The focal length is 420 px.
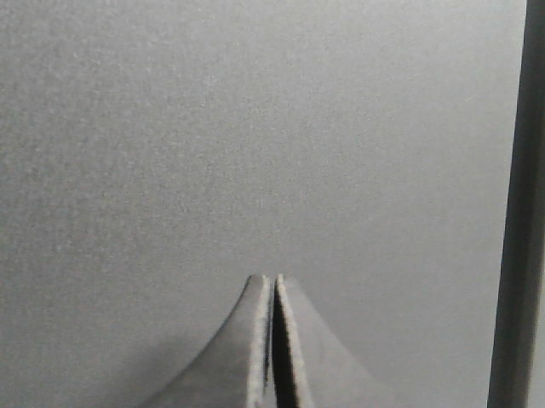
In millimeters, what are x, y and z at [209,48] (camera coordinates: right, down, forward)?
(-28, -62, 190)

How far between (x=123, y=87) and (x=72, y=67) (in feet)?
0.063

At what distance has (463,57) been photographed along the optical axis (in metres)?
0.287

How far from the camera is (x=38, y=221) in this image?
16.2 centimetres

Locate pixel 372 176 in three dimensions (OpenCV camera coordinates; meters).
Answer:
(0.060, -0.006, 0.252)

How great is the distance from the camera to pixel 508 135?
12.91 inches

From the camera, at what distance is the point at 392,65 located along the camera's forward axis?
0.252 metres

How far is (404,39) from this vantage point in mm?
258

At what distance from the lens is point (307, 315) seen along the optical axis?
9.3 centimetres

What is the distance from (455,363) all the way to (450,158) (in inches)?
6.29

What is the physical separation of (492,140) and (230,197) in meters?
0.221

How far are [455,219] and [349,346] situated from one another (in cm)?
11.9

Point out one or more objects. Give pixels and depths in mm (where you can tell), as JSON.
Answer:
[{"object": "flat grey panel", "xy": [255, 127], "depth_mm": 206}, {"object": "dark vertical strip", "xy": [519, 212]}]

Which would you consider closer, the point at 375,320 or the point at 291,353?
the point at 291,353

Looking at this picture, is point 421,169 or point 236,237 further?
point 421,169

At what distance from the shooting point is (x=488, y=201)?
32.3 cm

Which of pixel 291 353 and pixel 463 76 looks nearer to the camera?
pixel 291 353

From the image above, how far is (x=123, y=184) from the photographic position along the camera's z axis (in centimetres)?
17.5
